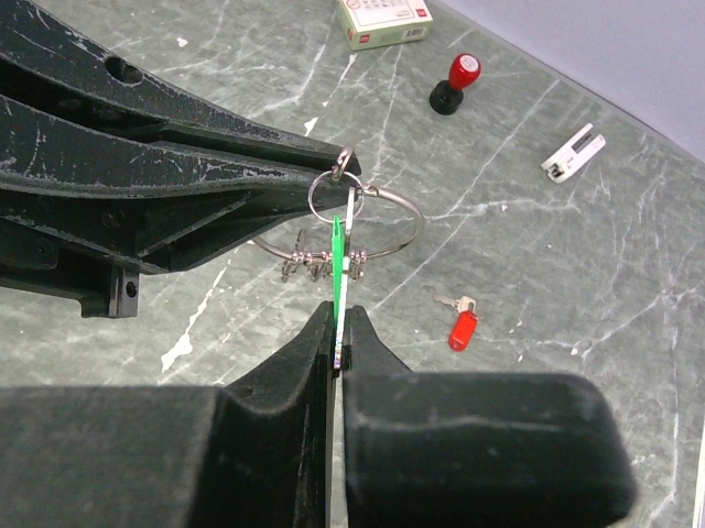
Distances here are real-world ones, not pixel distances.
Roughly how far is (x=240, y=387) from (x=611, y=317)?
22.79 inches

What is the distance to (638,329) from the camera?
1.799ft

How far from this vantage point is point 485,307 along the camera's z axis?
1.648 ft

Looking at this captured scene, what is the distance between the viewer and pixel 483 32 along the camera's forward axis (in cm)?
63.3

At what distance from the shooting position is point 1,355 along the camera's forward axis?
37.2 centimetres

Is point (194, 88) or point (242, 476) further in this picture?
point (194, 88)

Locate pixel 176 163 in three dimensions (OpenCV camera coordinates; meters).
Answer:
(-0.053, -0.028, 0.123)

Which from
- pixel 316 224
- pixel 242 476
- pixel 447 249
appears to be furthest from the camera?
pixel 447 249

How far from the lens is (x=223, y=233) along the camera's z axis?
0.555 ft

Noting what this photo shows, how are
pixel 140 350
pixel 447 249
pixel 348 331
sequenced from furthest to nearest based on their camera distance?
1. pixel 447 249
2. pixel 140 350
3. pixel 348 331

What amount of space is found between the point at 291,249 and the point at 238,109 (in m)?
0.178

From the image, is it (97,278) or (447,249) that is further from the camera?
(447,249)

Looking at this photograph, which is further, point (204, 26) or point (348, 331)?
point (204, 26)

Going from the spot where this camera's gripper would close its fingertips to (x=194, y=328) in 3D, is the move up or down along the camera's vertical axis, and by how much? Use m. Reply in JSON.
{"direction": "down", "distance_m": 0.048}

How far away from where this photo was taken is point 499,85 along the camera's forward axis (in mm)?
610

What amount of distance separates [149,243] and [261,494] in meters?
0.123

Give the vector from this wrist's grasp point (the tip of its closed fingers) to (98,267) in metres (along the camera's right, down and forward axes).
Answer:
(-0.093, -0.014, 0.007)

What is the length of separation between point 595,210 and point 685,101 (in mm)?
226

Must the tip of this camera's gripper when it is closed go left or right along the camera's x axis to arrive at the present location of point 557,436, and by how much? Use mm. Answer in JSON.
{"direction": "right", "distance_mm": 17}

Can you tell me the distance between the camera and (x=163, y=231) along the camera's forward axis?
14.9 centimetres

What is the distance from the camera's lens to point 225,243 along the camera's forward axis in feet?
0.555

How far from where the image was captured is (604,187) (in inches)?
23.77

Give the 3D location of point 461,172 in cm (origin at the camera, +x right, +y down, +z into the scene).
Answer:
(12.7, -11.3, 55.0)

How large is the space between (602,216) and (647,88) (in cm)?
21.8

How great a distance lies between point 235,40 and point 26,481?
58.4cm

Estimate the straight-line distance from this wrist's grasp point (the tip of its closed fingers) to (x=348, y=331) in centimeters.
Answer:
3.6

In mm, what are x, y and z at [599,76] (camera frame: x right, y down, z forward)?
(360, -278, 646)
